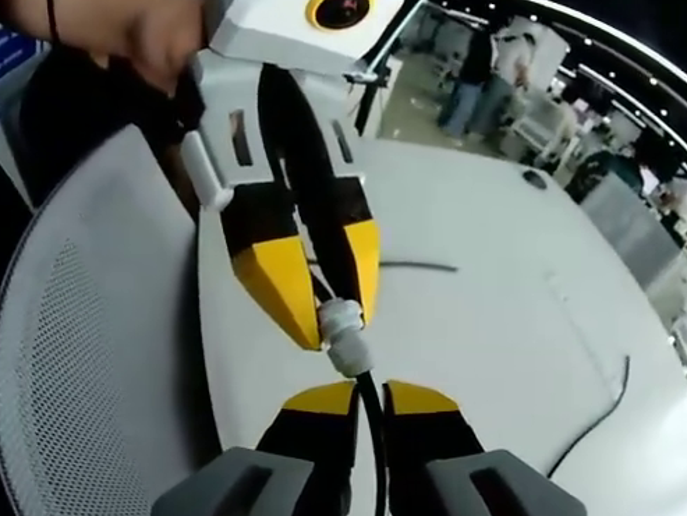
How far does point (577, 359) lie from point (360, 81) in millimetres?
677

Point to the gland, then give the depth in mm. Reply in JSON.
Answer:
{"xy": [344, 336], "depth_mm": 113}

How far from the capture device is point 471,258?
1.503 ft

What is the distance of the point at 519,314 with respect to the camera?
40.1 centimetres

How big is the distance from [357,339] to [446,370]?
251 mm

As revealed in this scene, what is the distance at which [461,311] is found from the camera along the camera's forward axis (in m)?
0.38

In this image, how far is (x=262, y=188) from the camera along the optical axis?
0.348ft

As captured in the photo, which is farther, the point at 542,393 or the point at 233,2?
the point at 542,393

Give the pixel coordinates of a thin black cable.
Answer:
(381, 466)

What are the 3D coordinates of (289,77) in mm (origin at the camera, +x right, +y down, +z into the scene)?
(-29, -90, 126)

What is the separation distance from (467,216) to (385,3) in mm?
502

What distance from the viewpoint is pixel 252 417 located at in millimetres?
233

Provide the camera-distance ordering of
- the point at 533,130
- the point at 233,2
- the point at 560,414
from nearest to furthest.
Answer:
the point at 233,2 → the point at 560,414 → the point at 533,130

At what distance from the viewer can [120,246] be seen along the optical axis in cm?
22.2

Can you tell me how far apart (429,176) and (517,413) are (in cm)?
49.4

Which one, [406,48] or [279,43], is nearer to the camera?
[279,43]

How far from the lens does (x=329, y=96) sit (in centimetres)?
14.0

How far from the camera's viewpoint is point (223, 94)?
0.10m

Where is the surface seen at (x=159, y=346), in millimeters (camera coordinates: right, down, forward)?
(-182, 89, 241)
